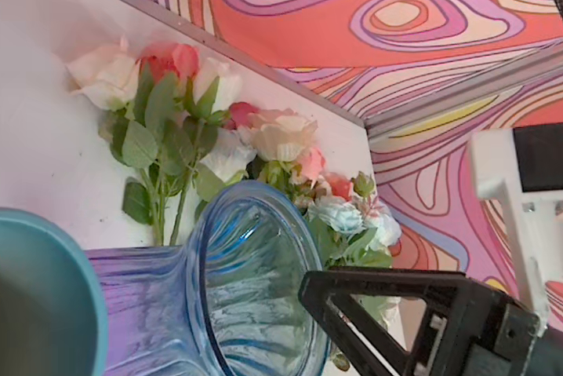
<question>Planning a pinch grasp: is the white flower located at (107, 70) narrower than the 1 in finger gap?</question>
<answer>no</answer>
